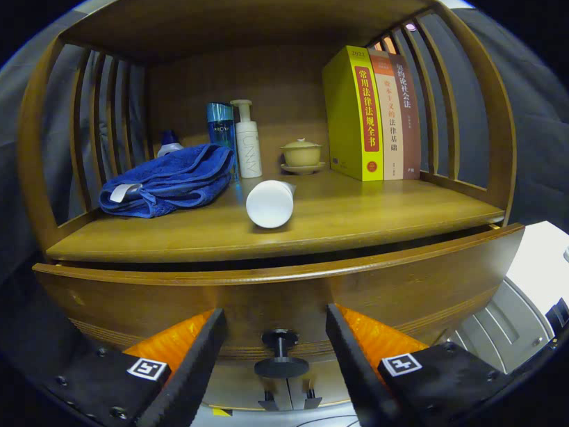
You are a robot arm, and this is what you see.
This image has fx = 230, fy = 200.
At which pixel can you see a blue bottle, and how far away, in millimetres?
column 221, row 125, 397 mm
Point to a white pump bottle.
column 247, row 139
what depth is the spot at column 171, row 362 at
Use millimetres. No need to be exact.
Approximately 69 mm
Which is the more faraway one, the folded blue towel or the spot at column 245, row 316?
The folded blue towel
